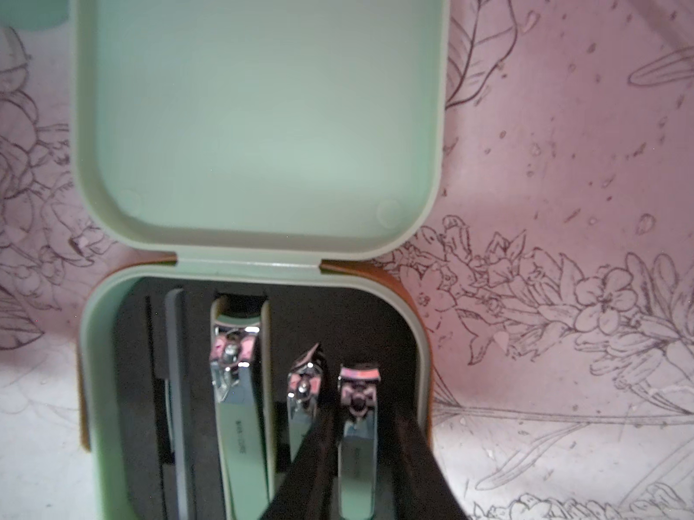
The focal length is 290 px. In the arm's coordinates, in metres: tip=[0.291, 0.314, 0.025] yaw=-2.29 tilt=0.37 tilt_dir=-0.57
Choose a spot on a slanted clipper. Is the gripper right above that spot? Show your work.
Slanted clipper: at (303, 395)
Where the gripper would land: (365, 420)
Error right in the image ≈ -0.021 m
Error up in the image ≈ 0.008 m
Image right, in the arm's axes = (cos(yaw), sin(yaw)) = (cos(-2.29), sin(-2.29)) = (-0.659, -0.752)
Image up, in the arm's axes = (-sin(yaw), cos(yaw)) = (0.752, -0.659)
Move = error right × image right + error up × image up = -0.021 × (-0.659, -0.752) + 0.008 × (0.752, -0.659) = (0.020, 0.011) m
Goal = tip + move = (0.291, 0.314) + (0.020, 0.011) = (0.311, 0.325) m
Distance to move = √(0.020² + 0.011²) = 0.023 m
Lined up (within 0.02 m)? 0.023 ≥ 0.02, so no
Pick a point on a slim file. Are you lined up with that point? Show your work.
Slim file: at (174, 351)
Where the gripper would land: (365, 420)
Error right in the image ≈ -0.064 m
Error up in the image ≈ 0.020 m
Image right, in the arm's axes = (cos(yaw), sin(yaw)) = (cos(-2.29), sin(-2.29)) = (-0.659, -0.752)
Image up, in the arm's axes = (-sin(yaw), cos(yaw)) = (0.752, -0.659)
Move = error right × image right + error up × image up = -0.064 × (-0.659, -0.752) + 0.020 × (0.752, -0.659) = (0.057, 0.035) m
Goal = tip + move = (0.291, 0.314) + (0.057, 0.035) = (0.348, 0.349) m
Distance to move = √(0.057² + 0.035²) = 0.067 m
Lined up (within 0.02 m)? 0.067 ≥ 0.02, so no
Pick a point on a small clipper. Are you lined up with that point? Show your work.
Small clipper: at (357, 391)
Where the gripper would land: (365, 420)
Error right in the image ≈ -0.003 m
Error up in the image ≈ 0.012 m
Image right, in the arm's axes = (cos(yaw), sin(yaw)) = (cos(-2.29), sin(-2.29)) = (-0.659, -0.752)
Image up, in the arm's axes = (-sin(yaw), cos(yaw)) = (0.752, -0.659)
Move = error right × image right + error up × image up = -0.003 × (-0.659, -0.752) + 0.012 × (0.752, -0.659) = (0.011, -0.006) m
Goal = tip + move = (0.291, 0.314) + (0.011, -0.006) = (0.302, 0.308) m
Distance to move = √(0.011² + (-0.006)²) = 0.013 m
Lined up (within 0.02 m)? 0.013 < 0.02, so yes
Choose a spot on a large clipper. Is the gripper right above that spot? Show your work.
Large clipper: at (242, 405)
Where the gripper would land: (365, 420)
Error right in the image ≈ -0.039 m
Error up in the image ≈ 0.005 m
Image right, in the arm's axes = (cos(yaw), sin(yaw)) = (cos(-2.29), sin(-2.29)) = (-0.659, -0.752)
Image up, in the arm's axes = (-sin(yaw), cos(yaw)) = (0.752, -0.659)
Move = error right × image right + error up × image up = -0.039 × (-0.659, -0.752) + 0.005 × (0.752, -0.659) = (0.029, 0.026) m
Goal = tip + move = (0.291, 0.314) + (0.029, 0.026) = (0.320, 0.340) m
Distance to move = √(0.029² + 0.026²) = 0.039 m
Lined up (within 0.02 m)? 0.039 ≥ 0.02, so no
